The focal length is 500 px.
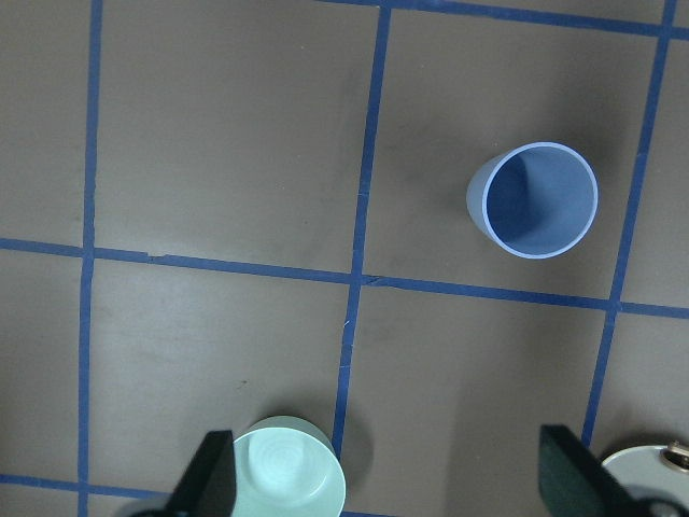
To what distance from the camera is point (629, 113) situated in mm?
426

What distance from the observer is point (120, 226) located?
1.477 feet

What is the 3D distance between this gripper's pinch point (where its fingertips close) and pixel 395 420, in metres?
0.333

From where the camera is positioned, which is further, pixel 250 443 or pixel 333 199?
pixel 250 443

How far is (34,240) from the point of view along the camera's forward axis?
45.4 cm

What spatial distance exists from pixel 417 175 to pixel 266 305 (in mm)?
180

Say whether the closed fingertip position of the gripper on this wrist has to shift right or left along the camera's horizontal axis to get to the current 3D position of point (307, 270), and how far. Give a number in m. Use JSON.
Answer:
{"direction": "left", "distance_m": 0.047}

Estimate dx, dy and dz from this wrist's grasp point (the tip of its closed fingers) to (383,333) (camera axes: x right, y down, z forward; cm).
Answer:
(2.2, 1.1, 30.2)

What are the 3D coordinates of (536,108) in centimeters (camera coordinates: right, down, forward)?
(16.2, -12.8, 42.7)

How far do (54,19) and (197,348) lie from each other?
310 mm

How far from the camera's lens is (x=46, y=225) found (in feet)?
1.480

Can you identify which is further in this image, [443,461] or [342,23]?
[443,461]

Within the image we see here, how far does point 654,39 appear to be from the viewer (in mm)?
415

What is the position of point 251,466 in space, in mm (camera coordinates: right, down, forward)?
(-92, 202, 485)

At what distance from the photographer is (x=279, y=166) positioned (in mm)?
438

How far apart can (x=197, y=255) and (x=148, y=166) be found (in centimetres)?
8.9

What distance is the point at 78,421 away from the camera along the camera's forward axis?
1.583 feet

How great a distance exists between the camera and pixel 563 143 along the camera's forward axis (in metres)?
0.432

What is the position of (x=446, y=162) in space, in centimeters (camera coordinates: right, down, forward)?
(8.6, -8.4, 43.6)

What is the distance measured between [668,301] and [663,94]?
182 millimetres

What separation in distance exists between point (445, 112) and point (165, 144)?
0.244 m

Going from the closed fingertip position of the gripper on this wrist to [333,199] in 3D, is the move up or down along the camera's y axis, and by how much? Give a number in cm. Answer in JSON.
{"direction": "up", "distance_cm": 11.0}

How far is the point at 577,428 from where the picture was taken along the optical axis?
475 millimetres

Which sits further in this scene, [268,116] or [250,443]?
[250,443]

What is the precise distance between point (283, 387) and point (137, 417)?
14.5 centimetres
